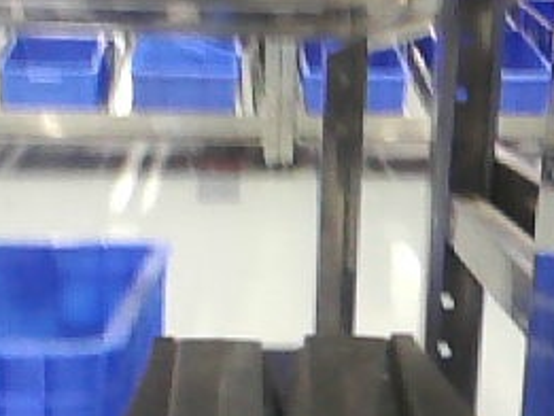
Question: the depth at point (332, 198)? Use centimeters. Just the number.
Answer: 101.2

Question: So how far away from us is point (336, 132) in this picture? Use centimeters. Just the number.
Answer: 97.5

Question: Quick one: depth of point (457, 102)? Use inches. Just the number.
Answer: 34.0

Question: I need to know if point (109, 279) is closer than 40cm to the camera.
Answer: no

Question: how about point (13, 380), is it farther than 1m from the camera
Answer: no

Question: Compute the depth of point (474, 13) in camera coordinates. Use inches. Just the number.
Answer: 33.2

